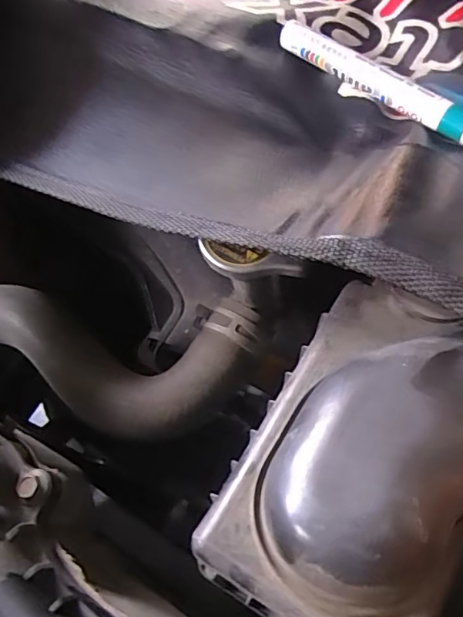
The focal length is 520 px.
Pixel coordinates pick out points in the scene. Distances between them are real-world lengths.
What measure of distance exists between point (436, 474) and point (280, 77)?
22.4cm

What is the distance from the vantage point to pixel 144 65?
0.286 m

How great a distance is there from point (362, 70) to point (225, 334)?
0.160 meters

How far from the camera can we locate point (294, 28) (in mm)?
282

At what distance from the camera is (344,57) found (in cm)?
26.8

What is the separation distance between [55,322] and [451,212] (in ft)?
0.814

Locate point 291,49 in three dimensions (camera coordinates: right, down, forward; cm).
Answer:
(3.3, -14.2, 28.4)

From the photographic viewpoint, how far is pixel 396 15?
0.304 metres

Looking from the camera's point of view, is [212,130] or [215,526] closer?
[215,526]

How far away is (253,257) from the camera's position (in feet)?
0.767

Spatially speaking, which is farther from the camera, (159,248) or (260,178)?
(159,248)

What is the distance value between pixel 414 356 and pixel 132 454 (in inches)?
17.56

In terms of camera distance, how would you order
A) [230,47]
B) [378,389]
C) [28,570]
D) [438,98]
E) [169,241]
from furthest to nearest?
[169,241]
[230,47]
[438,98]
[28,570]
[378,389]

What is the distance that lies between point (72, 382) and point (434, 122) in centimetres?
25.2

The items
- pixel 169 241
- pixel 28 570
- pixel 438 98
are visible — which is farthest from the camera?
pixel 169 241

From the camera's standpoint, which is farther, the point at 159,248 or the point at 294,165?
the point at 159,248

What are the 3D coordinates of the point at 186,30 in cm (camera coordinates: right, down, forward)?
(-2.5, -15.4, 29.0)

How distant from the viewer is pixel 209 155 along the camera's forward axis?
10.39 inches

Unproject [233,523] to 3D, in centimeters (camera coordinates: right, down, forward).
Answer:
(0.1, 7.8, 18.6)

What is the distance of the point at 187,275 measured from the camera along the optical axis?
42.8cm

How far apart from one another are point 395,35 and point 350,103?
6.5 cm

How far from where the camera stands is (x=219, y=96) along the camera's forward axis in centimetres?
27.8

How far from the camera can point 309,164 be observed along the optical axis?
10.13 inches
